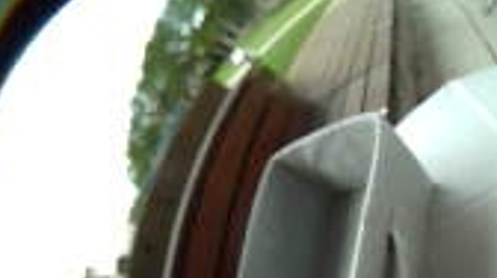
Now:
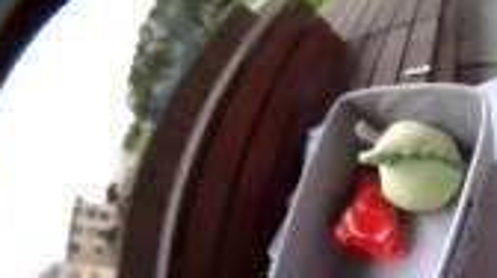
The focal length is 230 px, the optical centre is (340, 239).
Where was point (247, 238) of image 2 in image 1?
out of view
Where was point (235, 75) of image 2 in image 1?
[211, 149]
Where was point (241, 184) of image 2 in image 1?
[228, 251]
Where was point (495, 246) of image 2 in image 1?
[453, 277]
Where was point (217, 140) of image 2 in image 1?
[201, 212]
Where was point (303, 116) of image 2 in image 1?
hidden
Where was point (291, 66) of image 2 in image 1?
[264, 133]
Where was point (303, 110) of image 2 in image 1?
hidden
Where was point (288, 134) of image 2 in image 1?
hidden
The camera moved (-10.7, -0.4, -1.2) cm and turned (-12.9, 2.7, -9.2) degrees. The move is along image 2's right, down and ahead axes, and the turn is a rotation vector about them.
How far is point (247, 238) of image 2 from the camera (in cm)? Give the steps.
Same point in image 1: out of view, so can't triangulate
Depth ≈ 100.2 cm
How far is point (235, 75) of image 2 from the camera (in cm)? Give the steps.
Same point in image 1: (211, 149)
Lens distortion: too large to triangulate
Depth ≈ 86.3 cm
